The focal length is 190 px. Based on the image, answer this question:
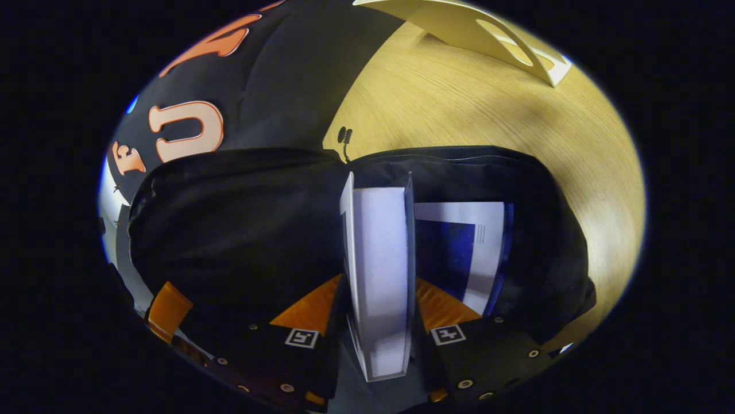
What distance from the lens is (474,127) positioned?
0.164 m

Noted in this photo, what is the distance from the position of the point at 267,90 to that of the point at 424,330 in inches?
22.76

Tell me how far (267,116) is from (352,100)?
0.254m

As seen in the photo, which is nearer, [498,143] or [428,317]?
[428,317]

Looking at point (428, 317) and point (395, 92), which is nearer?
point (428, 317)

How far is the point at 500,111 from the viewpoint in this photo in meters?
0.130

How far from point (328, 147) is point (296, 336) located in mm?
610

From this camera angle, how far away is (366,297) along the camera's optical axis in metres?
0.095

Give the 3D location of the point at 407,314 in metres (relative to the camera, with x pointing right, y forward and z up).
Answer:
(0.024, 0.095, -0.071)

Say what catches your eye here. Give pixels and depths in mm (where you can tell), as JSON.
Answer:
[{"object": "wooden table", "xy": [460, 115], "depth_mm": 177}, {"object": "blue cover", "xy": [465, 253]}, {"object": "white book", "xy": [379, 253], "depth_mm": 98}, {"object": "bookshelf", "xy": [494, 34]}]

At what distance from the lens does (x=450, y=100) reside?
0.184 m

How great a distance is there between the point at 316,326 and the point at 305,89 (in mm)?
564

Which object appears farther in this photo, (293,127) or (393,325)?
(293,127)

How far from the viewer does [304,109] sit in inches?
17.73

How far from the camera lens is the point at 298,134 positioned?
0.538 meters

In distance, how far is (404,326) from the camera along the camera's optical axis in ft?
0.311

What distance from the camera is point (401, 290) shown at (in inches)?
3.86

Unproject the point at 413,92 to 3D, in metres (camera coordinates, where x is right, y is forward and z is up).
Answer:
(0.075, 0.239, 0.224)
